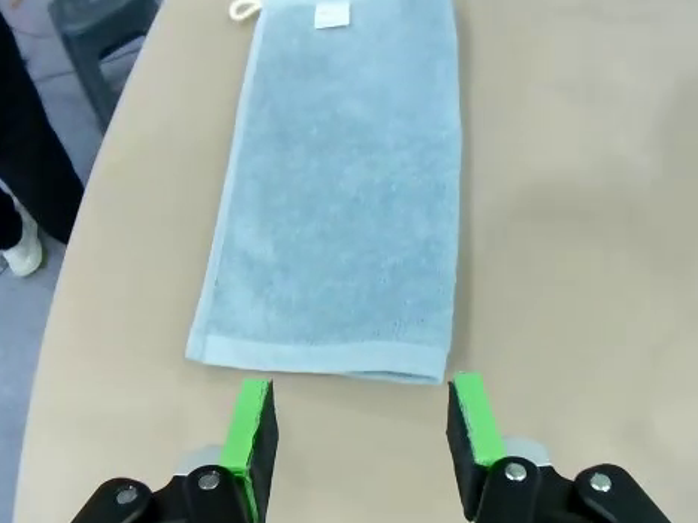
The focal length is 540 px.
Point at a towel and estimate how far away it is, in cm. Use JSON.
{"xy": [331, 273], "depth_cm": 36.0}
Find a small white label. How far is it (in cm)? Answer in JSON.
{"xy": [328, 12], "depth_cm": 46.4}
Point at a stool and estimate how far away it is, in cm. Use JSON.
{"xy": [106, 11], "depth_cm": 117.1}
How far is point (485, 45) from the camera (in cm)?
44.3
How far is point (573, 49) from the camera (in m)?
0.441
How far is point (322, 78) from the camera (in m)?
0.430
